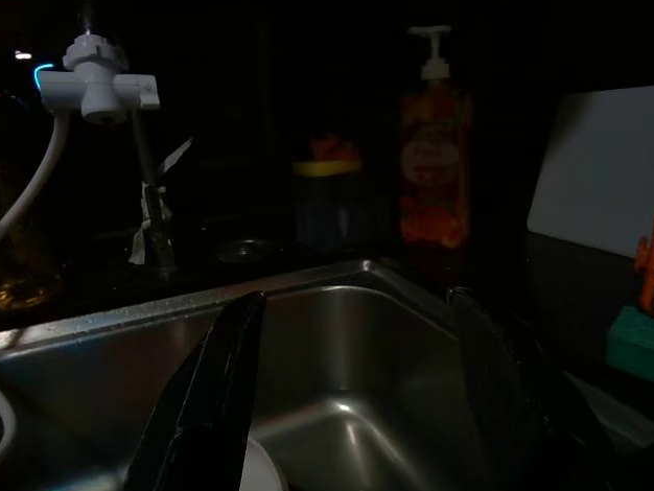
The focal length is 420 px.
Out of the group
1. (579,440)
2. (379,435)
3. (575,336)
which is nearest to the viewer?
(579,440)

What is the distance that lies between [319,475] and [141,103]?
1.415 ft

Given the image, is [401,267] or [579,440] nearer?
[579,440]

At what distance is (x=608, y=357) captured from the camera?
30.7 cm

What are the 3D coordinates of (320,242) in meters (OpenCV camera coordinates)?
(-0.009, -0.004, 0.589)

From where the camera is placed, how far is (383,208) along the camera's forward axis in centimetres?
60.5

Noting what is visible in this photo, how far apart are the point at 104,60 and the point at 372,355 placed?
41.5cm

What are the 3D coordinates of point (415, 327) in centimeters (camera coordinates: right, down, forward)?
(9.5, 8.8, 45.3)

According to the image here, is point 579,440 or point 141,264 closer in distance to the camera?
point 579,440

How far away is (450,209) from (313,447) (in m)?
0.343

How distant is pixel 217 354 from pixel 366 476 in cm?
47.0

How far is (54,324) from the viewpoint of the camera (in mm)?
461

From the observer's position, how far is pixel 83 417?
0.466m

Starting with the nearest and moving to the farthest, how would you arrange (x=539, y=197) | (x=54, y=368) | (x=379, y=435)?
(x=54, y=368) < (x=379, y=435) < (x=539, y=197)

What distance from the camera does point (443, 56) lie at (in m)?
0.525

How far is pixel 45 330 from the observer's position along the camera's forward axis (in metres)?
0.454

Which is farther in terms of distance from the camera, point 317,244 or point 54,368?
point 317,244

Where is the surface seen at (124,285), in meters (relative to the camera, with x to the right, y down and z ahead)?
(-0.247, 0.049, 0.514)

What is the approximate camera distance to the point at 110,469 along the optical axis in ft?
1.583

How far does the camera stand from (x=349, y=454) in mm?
505

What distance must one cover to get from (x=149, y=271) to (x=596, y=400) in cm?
48.1

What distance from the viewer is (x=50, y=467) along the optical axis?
0.463m

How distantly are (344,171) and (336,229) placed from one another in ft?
0.259
